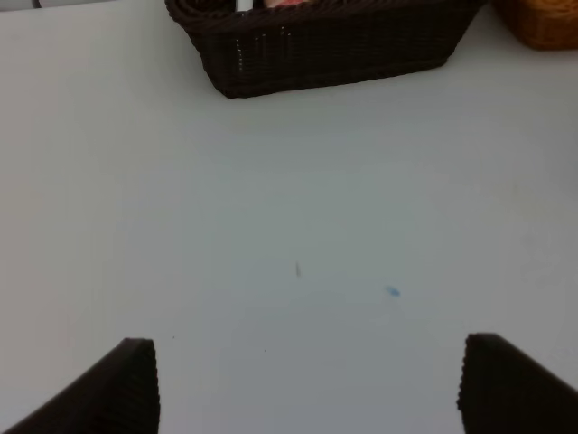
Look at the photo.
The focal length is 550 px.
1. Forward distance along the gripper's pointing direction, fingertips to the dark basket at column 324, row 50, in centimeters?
42 cm
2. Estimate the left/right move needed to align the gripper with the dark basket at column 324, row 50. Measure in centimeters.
3 cm right
